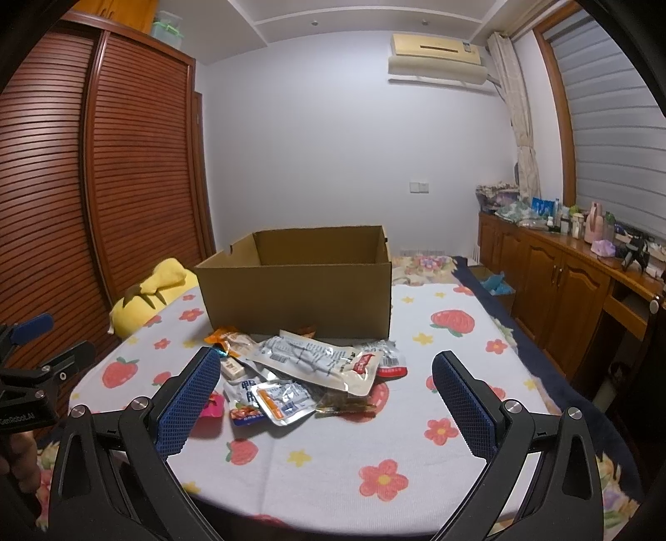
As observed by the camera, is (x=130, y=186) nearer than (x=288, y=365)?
No

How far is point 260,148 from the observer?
202.1cm

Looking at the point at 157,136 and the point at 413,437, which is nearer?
the point at 413,437

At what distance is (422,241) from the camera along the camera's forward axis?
85.43 inches

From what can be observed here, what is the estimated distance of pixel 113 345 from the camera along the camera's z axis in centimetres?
70.6

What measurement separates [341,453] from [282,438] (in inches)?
2.44

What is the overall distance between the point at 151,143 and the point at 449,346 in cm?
131.2

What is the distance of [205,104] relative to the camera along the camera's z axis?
6.191 ft

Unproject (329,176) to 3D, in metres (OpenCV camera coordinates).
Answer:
(0.030, -0.837, 2.058)

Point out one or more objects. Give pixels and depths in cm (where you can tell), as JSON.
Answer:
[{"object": "small white packet", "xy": [283, 401], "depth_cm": 25.1}, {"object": "wooden cabinet", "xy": [562, 283]}, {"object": "orange packet", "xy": [227, 335], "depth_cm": 36.1}, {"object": "large silver packet", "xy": [316, 358], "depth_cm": 28.4}]

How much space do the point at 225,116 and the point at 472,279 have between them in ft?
7.859

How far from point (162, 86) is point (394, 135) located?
68.60 inches

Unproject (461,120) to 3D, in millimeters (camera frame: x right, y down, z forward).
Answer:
(1173, -1344, 1701)

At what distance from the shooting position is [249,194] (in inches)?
86.26

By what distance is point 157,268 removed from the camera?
76.5 cm

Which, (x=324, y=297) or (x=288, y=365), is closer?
(x=288, y=365)

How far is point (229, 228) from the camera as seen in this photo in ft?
7.657

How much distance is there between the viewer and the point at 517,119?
1.306 metres
